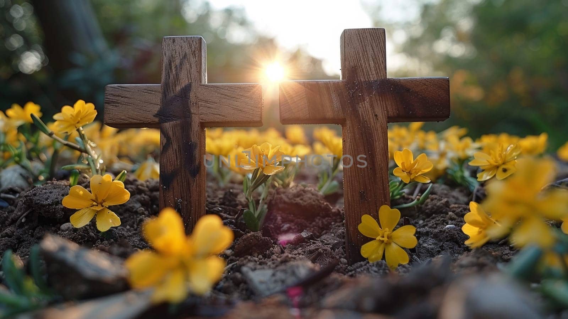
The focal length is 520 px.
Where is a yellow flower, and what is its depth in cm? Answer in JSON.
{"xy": [179, 256], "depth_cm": 23.1}
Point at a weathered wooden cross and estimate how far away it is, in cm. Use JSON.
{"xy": [363, 118], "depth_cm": 35.8}
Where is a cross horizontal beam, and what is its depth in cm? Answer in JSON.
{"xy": [345, 93], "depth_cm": 35.9}
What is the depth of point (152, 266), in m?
0.23
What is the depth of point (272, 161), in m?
0.36
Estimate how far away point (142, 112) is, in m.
0.37
